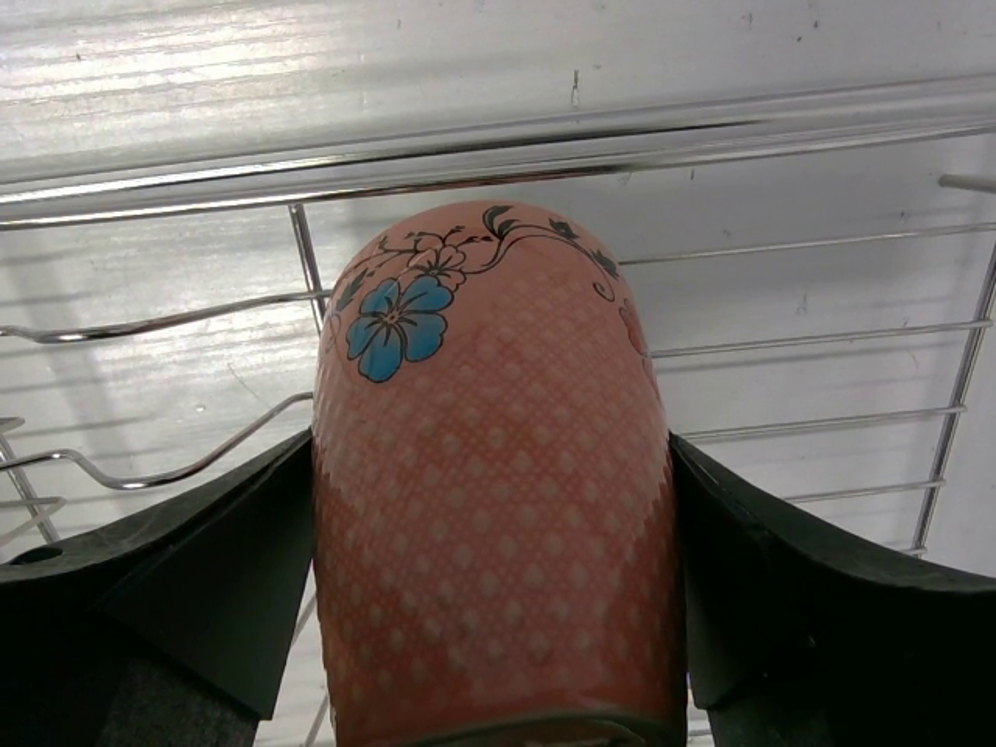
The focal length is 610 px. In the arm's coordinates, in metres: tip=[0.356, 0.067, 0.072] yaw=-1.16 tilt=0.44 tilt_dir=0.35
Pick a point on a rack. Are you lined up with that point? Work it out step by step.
Rack: at (648, 139)
Going straight down, the gripper lands at: (491, 346)
Gap right in the picture ~ 0.047 m
Gap up in the picture ~ 0.066 m
Picture right, in the arm's axes = (cos(yaw), sin(yaw)) = (cos(-1.16), sin(-1.16)) = (0.399, -0.917)
Picture up, in the arm's axes = (-sin(yaw), cos(yaw)) = (0.917, 0.399)
Move = gap right * picture right + gap up * picture up = 0.047 * (0.399, -0.917) + 0.066 * (0.917, 0.399) = (0.079, -0.017) m
New position = tip + move = (0.356, 0.067) + (0.079, -0.017) = (0.435, 0.050) m
Distance to move = sqrt(0.079**2 + (-0.017)**2) = 0.081 m
Lined up (within 0.02 m)? 0.081 >= 0.02, so no
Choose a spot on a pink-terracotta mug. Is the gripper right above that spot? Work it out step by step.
Pink-terracotta mug: at (500, 575)
Going straight down, the gripper lands at: (491, 346)
Gap right in the picture ~ 0.003 m
Gap up in the picture ~ 0.018 m (measured in the arm's xy plane; from this camera angle, the point appears below the landing spot)
Picture right, in the arm's axes = (cos(yaw), sin(yaw)) = (cos(-1.16), sin(-1.16)) = (0.399, -0.917)
Picture up, in the arm's axes = (-sin(yaw), cos(yaw)) = (0.917, 0.399)
Move = gap right * picture right + gap up * picture up = 0.003 * (0.399, -0.917) + 0.018 * (0.917, 0.399) = (0.018, 0.004) m
New position = tip + move = (0.356, 0.067) + (0.018, 0.004) = (0.374, 0.071) m
Distance to move = sqrt(0.018**2 + 0.004**2) = 0.018 m
Lined up (within 0.02 m)? 0.018 < 0.02, so yes
